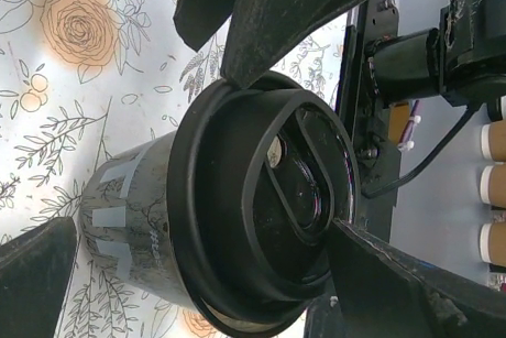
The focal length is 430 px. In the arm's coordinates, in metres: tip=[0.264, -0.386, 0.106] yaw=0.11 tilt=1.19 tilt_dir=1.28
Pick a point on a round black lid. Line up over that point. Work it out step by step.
Round black lid: at (263, 199)
Spot straight below the gripper: (200, 229)
Error right in the image ≈ 0.003 m
Error up in the image ≈ 0.009 m
Image right, in the arm's axes = (cos(yaw), sin(yaw)) = (cos(0.11), sin(0.11)) = (0.994, 0.110)
Image up, in the arm's axes = (-sin(yaw), cos(yaw)) = (-0.110, 0.994)
Move = error right * image right + error up * image up = 0.003 * (0.994, 0.110) + 0.009 * (-0.110, 0.994) = (0.002, 0.009) m
Goal = tip + move = (0.264, -0.386) + (0.002, 0.009) = (0.266, -0.377) m
Length of the move = sqrt(0.002^2 + 0.009^2) = 0.009 m
Lined up already (within 0.02 m)? 0.009 < 0.02, so yes
